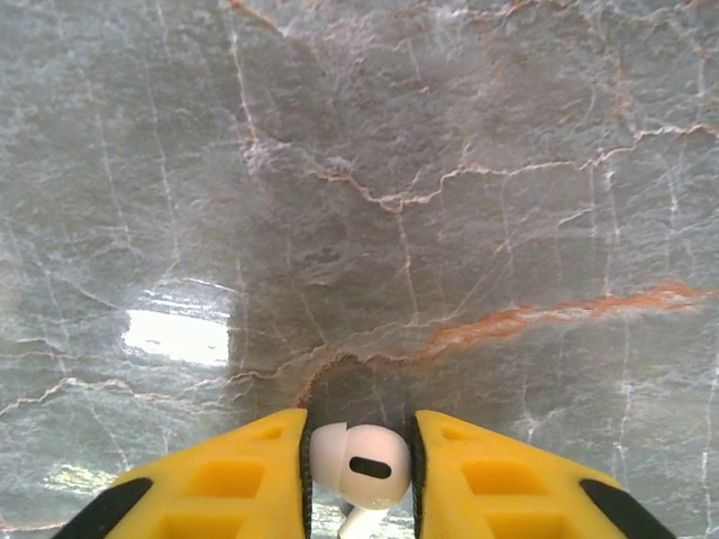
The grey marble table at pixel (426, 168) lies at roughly 78 millimetres from the camera.
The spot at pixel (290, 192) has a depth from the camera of 79 millimetres.
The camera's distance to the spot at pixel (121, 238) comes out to 81 millimetres.
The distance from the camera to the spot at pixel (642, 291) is 85 millimetres.
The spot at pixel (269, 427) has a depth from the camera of 81 millimetres.
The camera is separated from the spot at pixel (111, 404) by 91 millimetres.
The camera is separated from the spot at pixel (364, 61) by 73 millimetres.
